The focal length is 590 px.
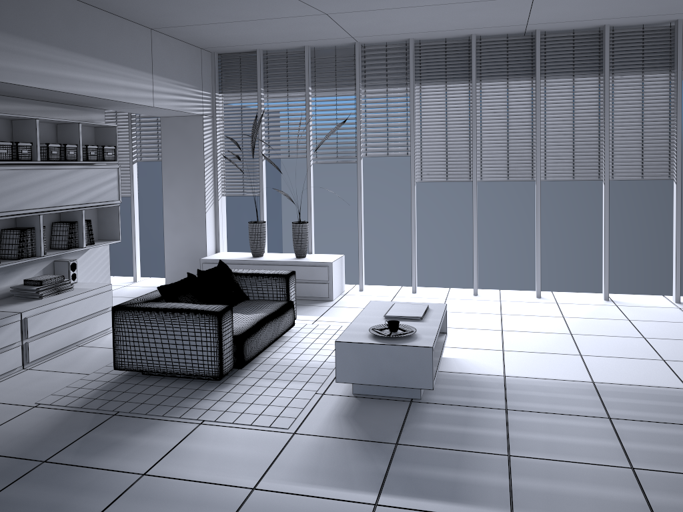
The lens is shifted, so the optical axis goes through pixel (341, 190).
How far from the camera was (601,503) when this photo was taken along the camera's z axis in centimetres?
268

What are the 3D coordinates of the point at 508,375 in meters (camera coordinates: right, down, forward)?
(1.22, 1.36, 4.31)

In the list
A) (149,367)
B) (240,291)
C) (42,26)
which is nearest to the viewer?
(149,367)

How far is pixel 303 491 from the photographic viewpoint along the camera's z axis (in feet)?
9.25

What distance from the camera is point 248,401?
12.8 feet

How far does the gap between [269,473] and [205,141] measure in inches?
201

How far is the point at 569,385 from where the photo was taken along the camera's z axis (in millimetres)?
4094

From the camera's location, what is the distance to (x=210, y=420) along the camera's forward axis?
143 inches

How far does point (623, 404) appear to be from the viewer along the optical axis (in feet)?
12.4

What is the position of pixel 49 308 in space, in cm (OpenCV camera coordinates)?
(-243, 98, 490)

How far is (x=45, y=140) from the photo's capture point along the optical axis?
561cm

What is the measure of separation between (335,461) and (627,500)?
1408 mm

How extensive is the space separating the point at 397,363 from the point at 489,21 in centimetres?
396

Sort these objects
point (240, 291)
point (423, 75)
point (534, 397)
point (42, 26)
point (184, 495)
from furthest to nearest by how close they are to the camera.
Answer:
point (423, 75)
point (240, 291)
point (42, 26)
point (534, 397)
point (184, 495)

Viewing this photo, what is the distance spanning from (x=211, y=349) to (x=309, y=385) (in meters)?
0.74

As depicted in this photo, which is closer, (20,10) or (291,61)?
(20,10)

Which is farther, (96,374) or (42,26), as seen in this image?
(42,26)

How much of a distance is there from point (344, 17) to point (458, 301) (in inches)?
132

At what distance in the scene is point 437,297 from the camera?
6852 mm

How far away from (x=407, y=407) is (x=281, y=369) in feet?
3.75

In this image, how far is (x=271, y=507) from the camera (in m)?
2.70

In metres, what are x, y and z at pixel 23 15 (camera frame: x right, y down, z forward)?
(-2.48, -1.36, 4.58)
